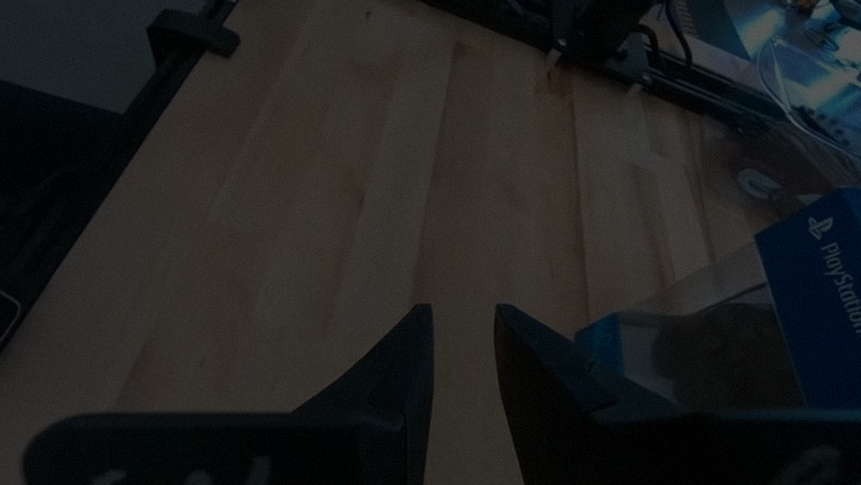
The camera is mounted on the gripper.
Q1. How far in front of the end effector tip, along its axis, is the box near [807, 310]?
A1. 4.9 cm

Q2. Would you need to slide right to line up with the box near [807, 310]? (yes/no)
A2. yes

